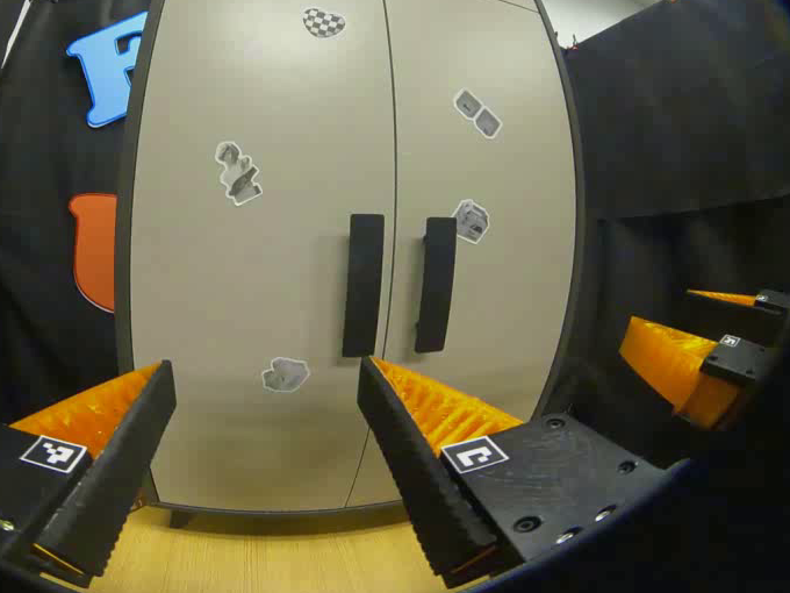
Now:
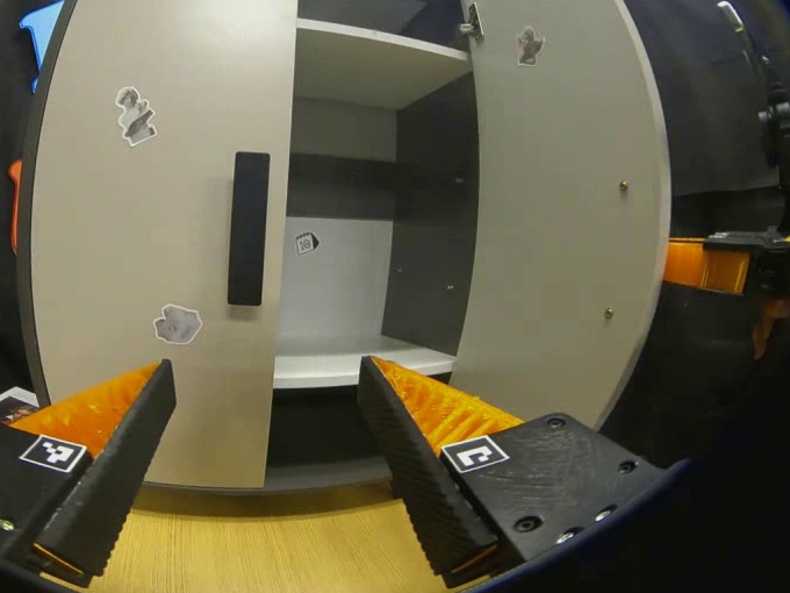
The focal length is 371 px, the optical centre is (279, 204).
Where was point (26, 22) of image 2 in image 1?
[73, 50]
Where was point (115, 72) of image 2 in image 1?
[208, 122]
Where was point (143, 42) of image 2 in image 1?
[237, 91]
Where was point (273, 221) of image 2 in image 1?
[387, 279]
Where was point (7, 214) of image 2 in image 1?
[69, 251]
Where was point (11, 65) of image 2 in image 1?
[61, 95]
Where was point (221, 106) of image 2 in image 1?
[326, 161]
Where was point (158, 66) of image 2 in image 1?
[257, 118]
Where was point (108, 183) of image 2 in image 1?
[214, 242]
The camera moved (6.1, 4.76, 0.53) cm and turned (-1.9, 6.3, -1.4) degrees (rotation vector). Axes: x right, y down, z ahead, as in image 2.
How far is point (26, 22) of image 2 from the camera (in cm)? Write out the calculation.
Match in image 1: (73, 50)
Lens distortion: too large to triangulate
Depth by eye ≈ 66.9 cm
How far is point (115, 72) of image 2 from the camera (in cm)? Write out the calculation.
Match in image 1: (208, 122)
Lens distortion: too large to triangulate
Depth by eye ≈ 31.1 cm
